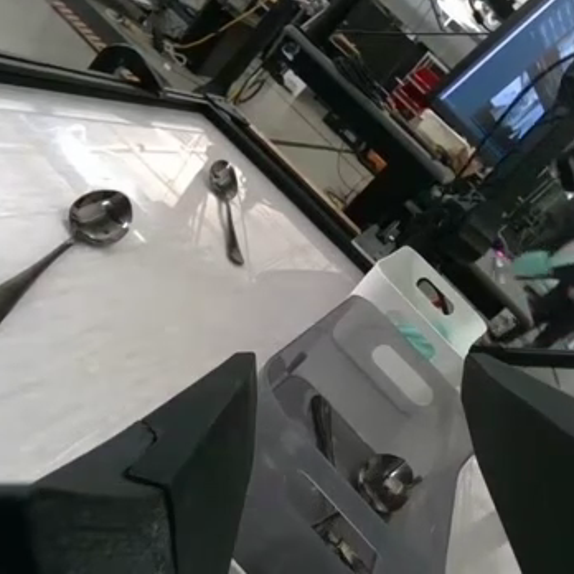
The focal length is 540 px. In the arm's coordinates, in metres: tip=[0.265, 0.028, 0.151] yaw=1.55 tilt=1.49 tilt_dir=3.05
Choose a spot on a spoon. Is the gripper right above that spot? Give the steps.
Spoon: at (99, 213)
Going straight down, the gripper lands: below the image
Gap right in the image ≈ -0.084 m
Gap up in the image ≈ 0.258 m
Image right, in the arm's axes = (cos(yaw), sin(yaw)) = (cos(1.55), sin(1.55)) = (0.021, 1.000)
Image up, in the arm's axes = (-sin(yaw), cos(yaw)) = (-1.000, 0.021)
Move = gap right × image right + gap up × image up = -0.084 × (0.021, 1.000) + 0.258 × (-1.000, 0.021) = (-0.260, -0.079) m
Target = tip + move = (0.265, 0.028) + (-0.260, -0.079) = (0.005, -0.051) m
Distance to move = √((-0.260)² + (-0.079)²) = 0.272 m
Lined up (within 0.02 m)? 0.272 ≥ 0.02, so no
